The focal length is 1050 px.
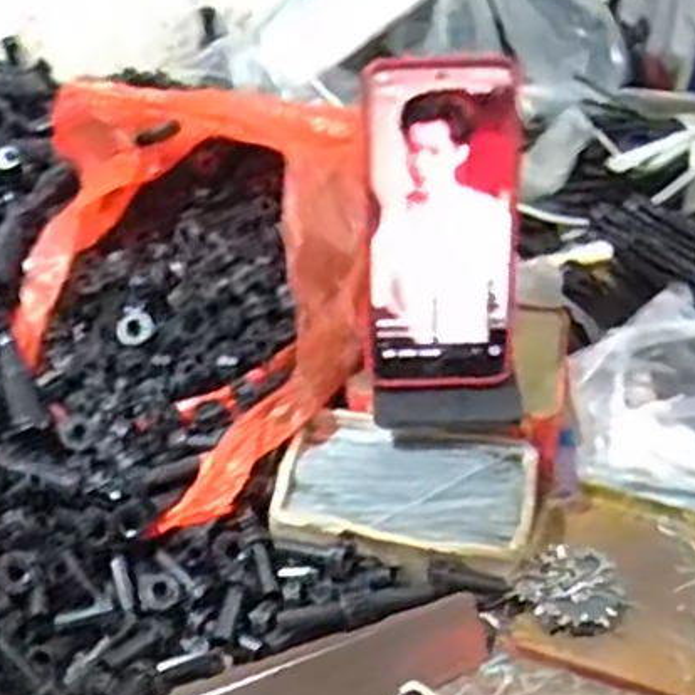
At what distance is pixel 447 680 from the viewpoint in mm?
493

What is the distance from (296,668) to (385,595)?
5.5 cm

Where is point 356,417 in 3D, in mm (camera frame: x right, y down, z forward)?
(5, 39, 575)

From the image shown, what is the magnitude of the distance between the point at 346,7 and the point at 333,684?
529 mm

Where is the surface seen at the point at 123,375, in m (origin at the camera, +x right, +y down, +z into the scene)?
(-0.124, 0.016, 0.579)

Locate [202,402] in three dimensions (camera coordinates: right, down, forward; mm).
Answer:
(-79, 30, 570)

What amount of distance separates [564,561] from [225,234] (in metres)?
0.297

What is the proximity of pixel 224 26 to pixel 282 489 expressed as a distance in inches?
18.61

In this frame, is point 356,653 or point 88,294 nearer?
point 356,653

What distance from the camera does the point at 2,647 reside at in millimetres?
460

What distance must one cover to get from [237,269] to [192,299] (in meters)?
0.051

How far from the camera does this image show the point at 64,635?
1.584 feet

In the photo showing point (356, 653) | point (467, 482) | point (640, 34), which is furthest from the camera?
point (640, 34)

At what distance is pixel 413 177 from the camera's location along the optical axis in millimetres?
541

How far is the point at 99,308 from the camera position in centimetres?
60.8

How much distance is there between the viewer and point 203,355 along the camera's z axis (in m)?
0.576

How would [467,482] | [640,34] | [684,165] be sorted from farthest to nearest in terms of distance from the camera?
[640,34]
[684,165]
[467,482]

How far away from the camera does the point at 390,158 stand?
0.538 metres

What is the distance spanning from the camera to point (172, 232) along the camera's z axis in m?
0.680

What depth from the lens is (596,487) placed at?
0.585 meters

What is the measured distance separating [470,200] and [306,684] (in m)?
0.253

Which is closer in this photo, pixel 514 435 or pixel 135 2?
pixel 514 435

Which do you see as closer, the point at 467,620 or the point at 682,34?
the point at 467,620
